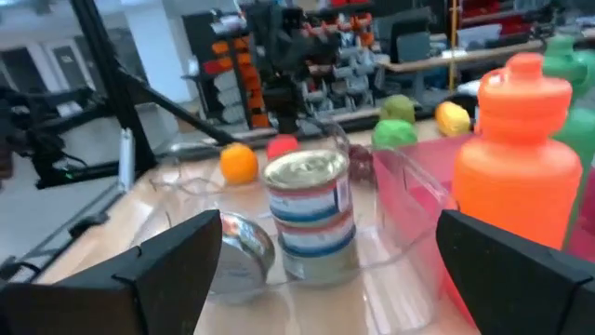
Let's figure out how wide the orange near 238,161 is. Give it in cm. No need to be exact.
Around 7 cm, I'd say.
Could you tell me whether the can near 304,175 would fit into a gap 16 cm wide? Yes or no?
Yes
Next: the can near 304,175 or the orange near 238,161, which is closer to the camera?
The can is nearer the lens.
